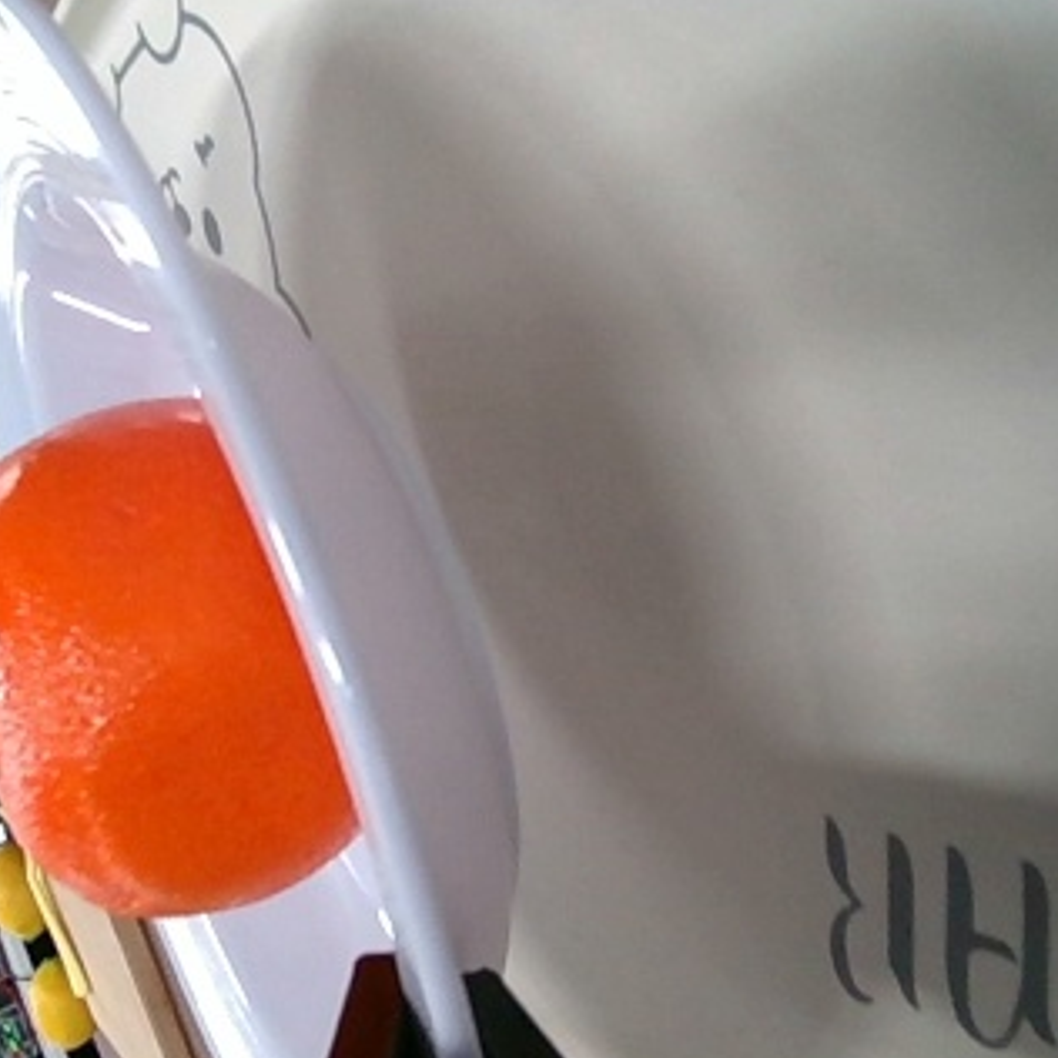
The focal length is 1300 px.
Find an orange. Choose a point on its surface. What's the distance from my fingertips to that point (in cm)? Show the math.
Where the fingertips would meet: pixel (448, 1023), depth ~ 16.4 cm
Orange: pixel (112, 614), depth ~ 15.5 cm
Ahead = object depth - fingertip depth = 15.5 - 16.4 = -0.9 cm
Right of the fingertips ~ -4.0 cm
Down from the fingertips ~ -5.2 cm
Straight-line distance = sqrt(ahead**2 + right**2 + down**2) = sqrt((-0.9)**2 + (-4.0)**2 + (-5.2)**2) = 6.6 cm
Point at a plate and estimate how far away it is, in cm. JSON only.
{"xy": [92, 309], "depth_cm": 21.8}
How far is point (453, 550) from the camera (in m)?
0.245
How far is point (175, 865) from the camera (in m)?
0.161
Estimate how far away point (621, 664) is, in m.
0.211
